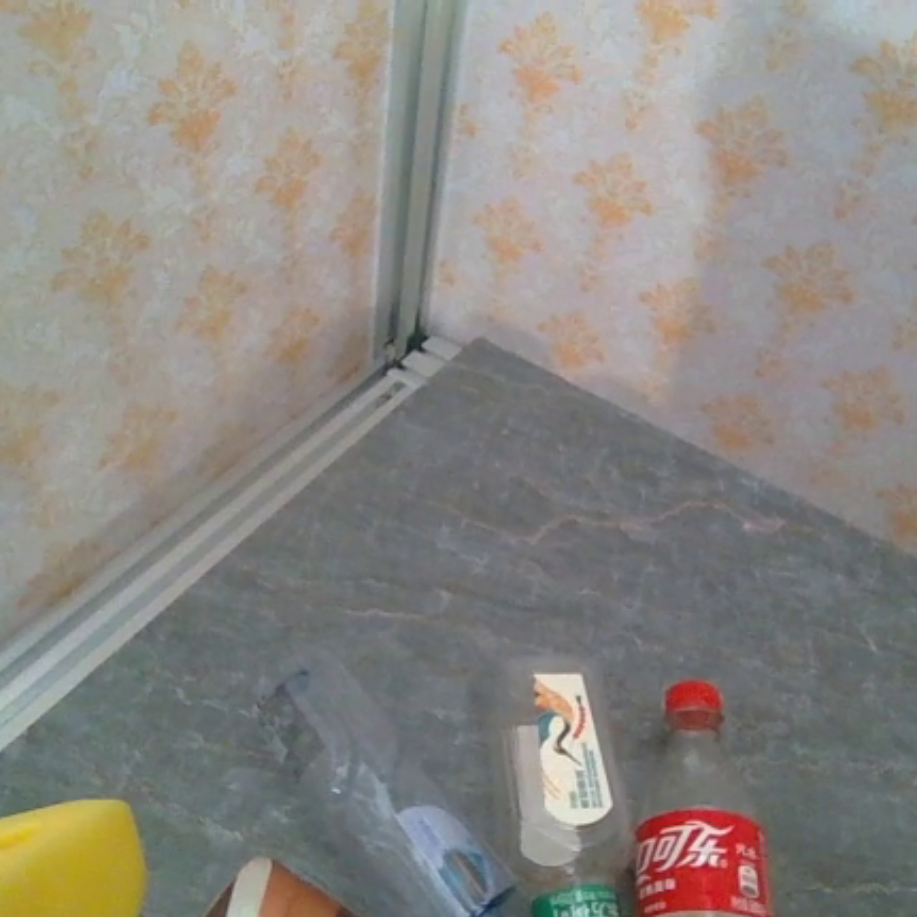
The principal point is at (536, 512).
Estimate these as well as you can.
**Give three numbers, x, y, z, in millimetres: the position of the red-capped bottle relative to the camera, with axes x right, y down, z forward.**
(74, 161, 367)

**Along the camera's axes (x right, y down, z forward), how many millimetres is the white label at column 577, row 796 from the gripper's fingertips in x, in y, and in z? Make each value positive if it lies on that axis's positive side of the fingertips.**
(18, 95, 288)

